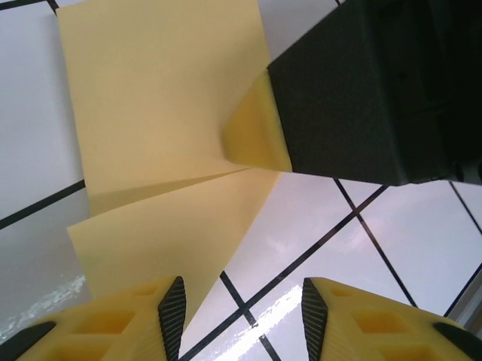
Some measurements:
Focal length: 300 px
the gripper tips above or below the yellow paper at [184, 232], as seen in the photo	below
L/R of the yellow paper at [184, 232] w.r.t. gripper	left
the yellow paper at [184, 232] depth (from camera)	152 millimeters
